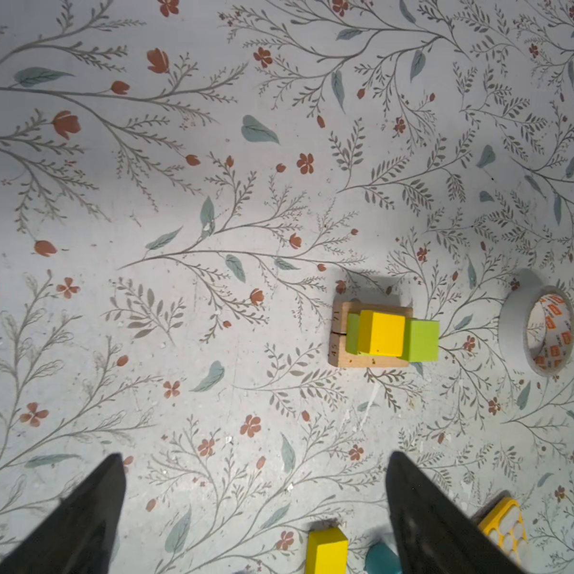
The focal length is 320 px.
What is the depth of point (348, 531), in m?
0.28
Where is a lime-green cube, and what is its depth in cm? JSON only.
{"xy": [422, 331], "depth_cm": 25.1}
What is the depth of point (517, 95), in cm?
35.6
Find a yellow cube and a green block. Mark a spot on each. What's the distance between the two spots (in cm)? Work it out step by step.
Yellow cube: pixel (326, 545), depth ~ 25.9 cm
Green block: pixel (351, 339), depth ~ 25.6 cm
Gap in the image plane ~ 15.6 cm
Depth gap = 25.9 - 25.6 = 0.3 cm
Distance = sqrt(gap in the image plane**2 + depth gap**2) = sqrt(15.6**2 + 0.3**2) = 15.6 cm
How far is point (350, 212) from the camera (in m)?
0.28
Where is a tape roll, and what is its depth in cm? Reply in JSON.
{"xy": [549, 336], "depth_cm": 37.4}
